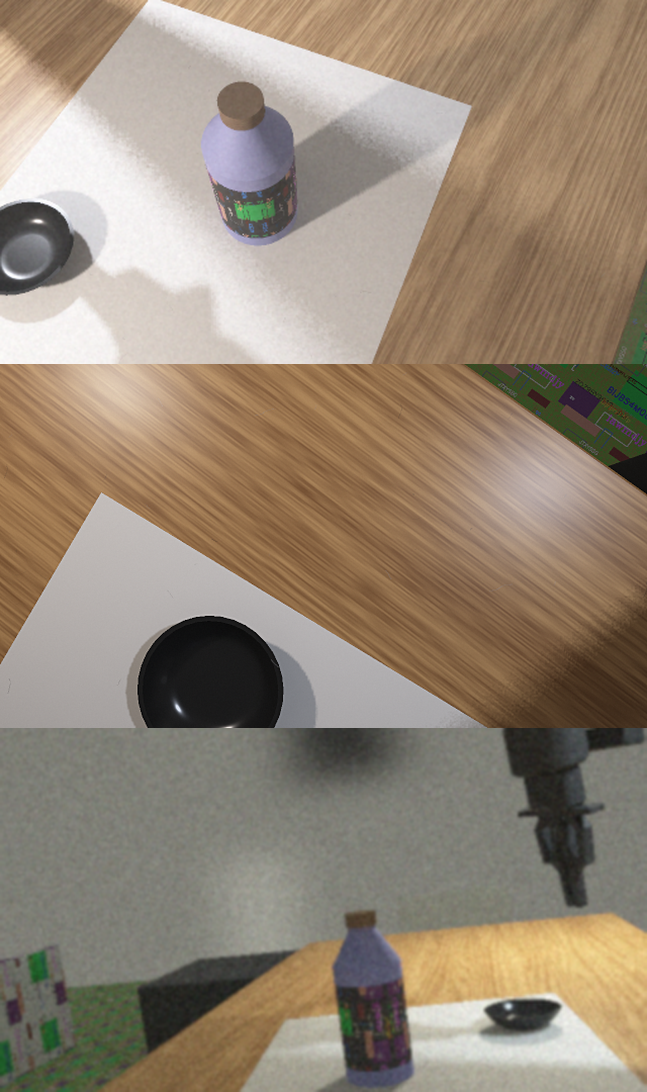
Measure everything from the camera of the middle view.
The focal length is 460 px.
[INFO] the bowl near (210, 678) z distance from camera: 0.28 metres
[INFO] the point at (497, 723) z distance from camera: 0.27 metres
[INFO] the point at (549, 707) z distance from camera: 0.27 metres
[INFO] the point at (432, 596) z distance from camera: 0.28 metres
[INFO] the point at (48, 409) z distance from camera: 0.29 metres
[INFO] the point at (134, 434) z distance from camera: 0.29 metres
